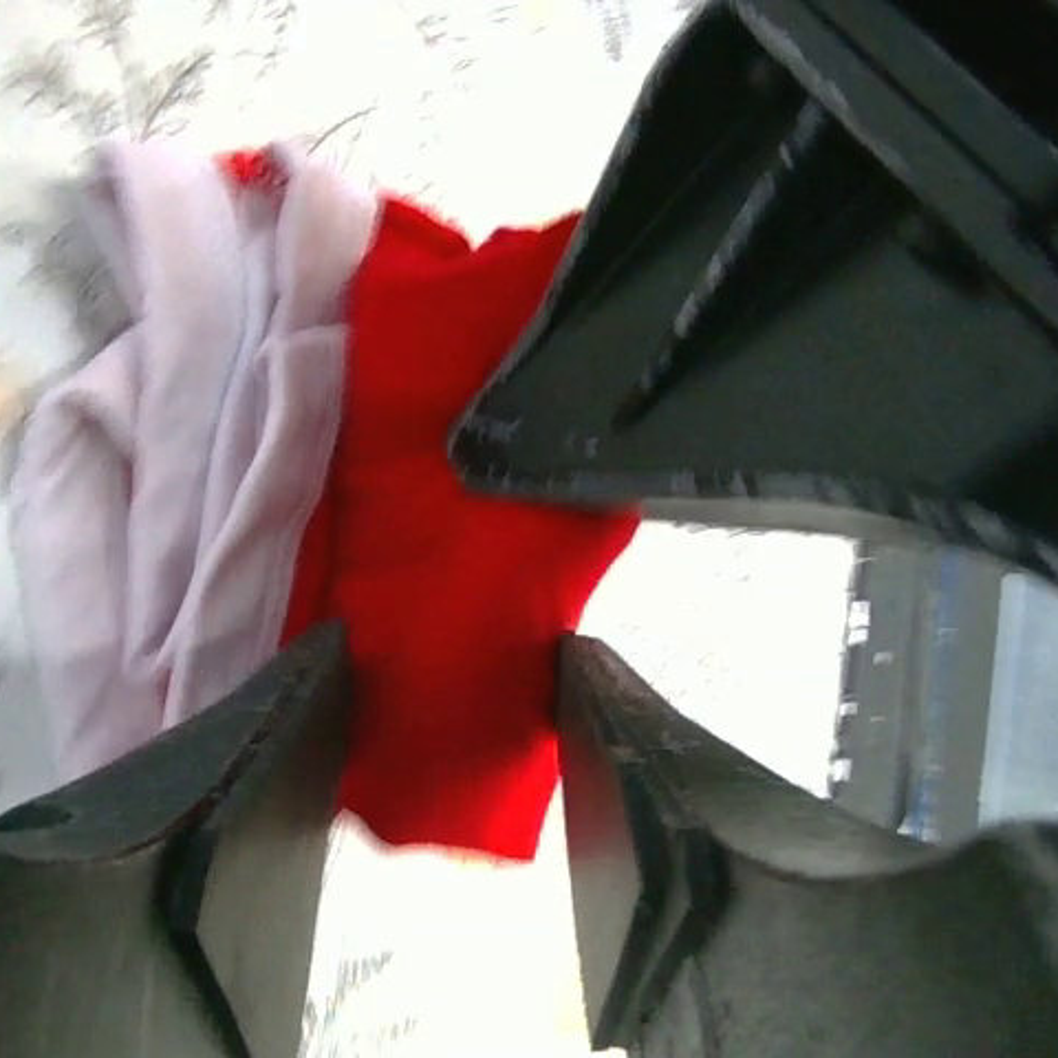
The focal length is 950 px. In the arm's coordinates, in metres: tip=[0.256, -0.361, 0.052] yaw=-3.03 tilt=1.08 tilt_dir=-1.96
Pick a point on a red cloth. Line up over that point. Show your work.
Red cloth: pixel (435, 530)
Going straight down, the gripper lands at: (455, 658)
Error right in the image: about -0.003 m
Error up in the image: about 0.020 m
Image right, in the arm's axes = (cos(yaw), sin(yaw)) = (cos(-3.03), sin(-3.03)) = (-0.994, -0.111)
Image up, in the arm's axes = (-sin(yaw), cos(yaw)) = (0.111, -0.994)
Move = error right * image right + error up * image up = -0.003 * (-0.994, -0.111) + 0.020 * (0.111, -0.994) = (0.005, -0.020) m
New position = tip + move = (0.256, -0.361) + (0.005, -0.020) = (0.261, -0.381) m
Length of the move = sqrt(0.005^2 + (-0.020)^2) = 0.021 m
Lined up already (within 0.02 m)? 0.021 >= 0.02, so no
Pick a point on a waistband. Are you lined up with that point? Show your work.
Waistband: pixel (195, 441)
Going straight down, the gripper lands at: (455, 658)
Error right in the image: about -0.029 m
Error up in the image: about 0.034 m
Image right, in the arm's axes = (cos(yaw), sin(yaw)) = (cos(-3.03), sin(-3.03)) = (-0.994, -0.111)
Image up, in the arm's axes = (-sin(yaw), cos(yaw)) = (0.111, -0.994)
Move = error right * image right + error up * image up = -0.029 * (-0.994, -0.111) + 0.034 * (0.111, -0.994) = (0.033, -0.031) m
New position = tip + move = (0.256, -0.361) + (0.033, -0.031) = (0.289, -0.392) m
Length of the move = sqrt(0.033^2 + (-0.031)^2) = 0.045 m
Lined up (within 0.02 m)? 0.045 >= 0.02, so no
